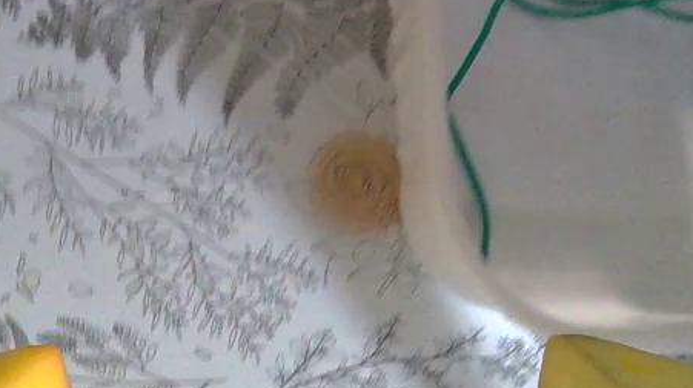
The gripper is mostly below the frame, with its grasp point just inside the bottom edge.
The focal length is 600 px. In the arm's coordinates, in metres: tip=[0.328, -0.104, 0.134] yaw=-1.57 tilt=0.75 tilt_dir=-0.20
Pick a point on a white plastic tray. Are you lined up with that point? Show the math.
White plastic tray: at (595, 183)
Going straight down, the gripper lands at: (238, 347)
Gap right in the picture ≈ 0.143 m
Gap up in the picture ≈ 0.061 m
Picture right, in the arm's axes = (cos(yaw), sin(yaw)) = (cos(-1.57), sin(-1.57)) = (0.001, -1.000)
Picture up, in the arm's axes = (-sin(yaw), cos(yaw)) = (1.000, 0.001)
Move = gap right × picture right + gap up × picture up = 0.143 × (0.001, -1.000) + 0.061 × (1.000, 0.001) = (0.061, -0.143) m
New position = tip + move = (0.328, -0.104) + (0.061, -0.143) = (0.389, -0.247) m
Length of the move = √(0.061² + (-0.143)²) = 0.155 m
Lined up (within 0.02 m)? 0.155 ≥ 0.02, so no
